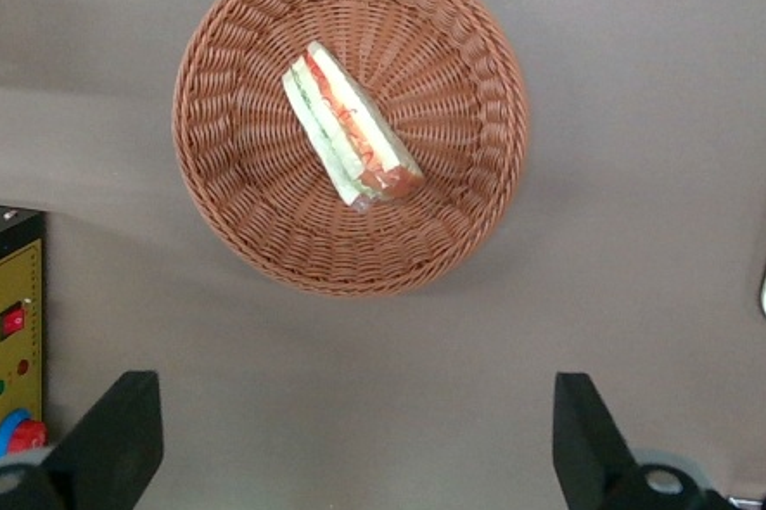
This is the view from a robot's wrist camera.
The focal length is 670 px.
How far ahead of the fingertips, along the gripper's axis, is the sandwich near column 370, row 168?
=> 32.5 centimeters
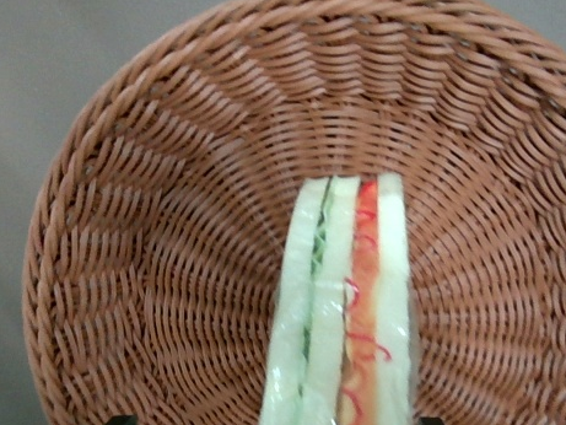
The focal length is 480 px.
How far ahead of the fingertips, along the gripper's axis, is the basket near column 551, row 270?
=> 8.1 centimeters
